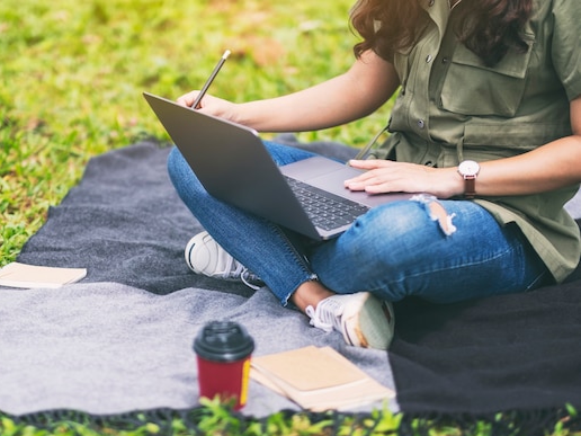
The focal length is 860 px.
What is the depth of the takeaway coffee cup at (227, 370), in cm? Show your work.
Edges: (235, 322), (235, 409)
True span ≈ 19.5 cm
Span in the image = 409 - 322 = 87 px
Depth = focal length · true span / span in the image = 860 · 19.5 / 87 = 192.8 cm
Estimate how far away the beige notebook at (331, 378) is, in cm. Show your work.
Edges: (251, 362), (394, 396)
True span ≈ 35.6 cm
Span in the image = √((394 - 251)² + (396 - 362)²) = 147 px
Depth = focal length · true span / span in the image = 860 · 35.6 / 147 = 208.3 cm
